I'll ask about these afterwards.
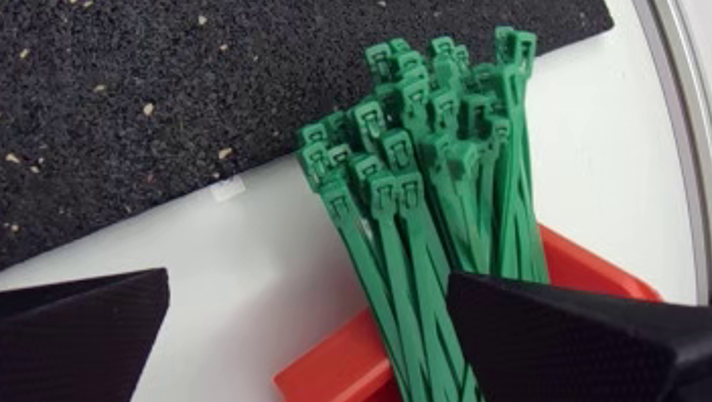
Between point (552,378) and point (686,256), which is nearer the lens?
Point (552,378) is closer.

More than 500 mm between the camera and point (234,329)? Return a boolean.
false

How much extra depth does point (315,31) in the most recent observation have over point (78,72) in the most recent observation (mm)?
43 mm.

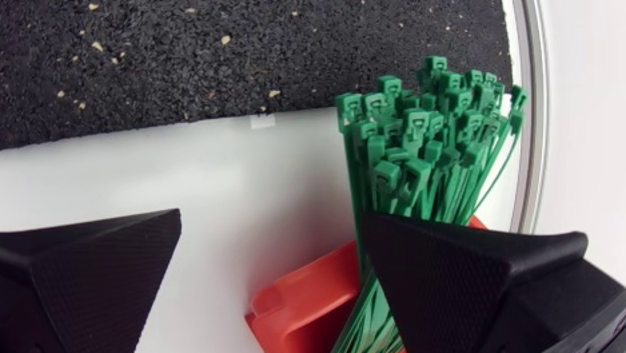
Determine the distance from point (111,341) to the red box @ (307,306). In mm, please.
It comes to 87 mm.

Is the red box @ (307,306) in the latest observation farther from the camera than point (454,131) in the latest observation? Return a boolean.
true

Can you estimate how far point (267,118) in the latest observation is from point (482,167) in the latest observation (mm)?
Close to 119 mm.

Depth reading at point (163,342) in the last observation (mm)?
About 169 mm.

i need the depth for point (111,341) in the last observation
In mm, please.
63 mm.

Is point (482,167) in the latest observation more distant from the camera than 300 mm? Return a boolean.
false

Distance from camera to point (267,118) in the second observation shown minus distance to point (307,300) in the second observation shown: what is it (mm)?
Around 36 mm, I think.

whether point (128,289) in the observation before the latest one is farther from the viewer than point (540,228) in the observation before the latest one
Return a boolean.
false

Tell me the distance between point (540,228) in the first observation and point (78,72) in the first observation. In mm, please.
Best guess: 207 mm.

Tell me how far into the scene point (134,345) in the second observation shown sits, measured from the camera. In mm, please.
75 mm, roughly.

